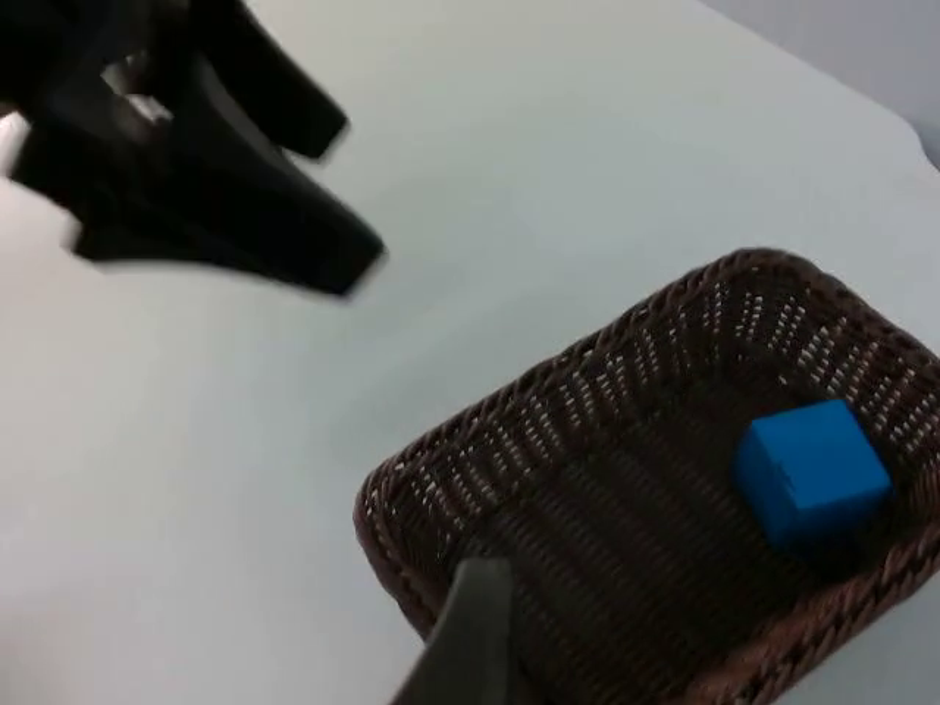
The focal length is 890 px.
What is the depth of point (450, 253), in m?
0.613
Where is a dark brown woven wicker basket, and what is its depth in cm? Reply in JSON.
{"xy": [585, 473], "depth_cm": 50.0}
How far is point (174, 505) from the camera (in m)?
0.513
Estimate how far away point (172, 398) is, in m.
0.555
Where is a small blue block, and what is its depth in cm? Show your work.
Position in the image: (811, 476)
Opposite edges: (776, 414), (842, 533)
Size in pixels = √((842 − 776)² + (533 − 414)²) = 136 px
Actual size ≈ 7.0 cm
Depth = focal length × actual size / size in pixels = 890 × 7.0 / 136 = 45.8 cm
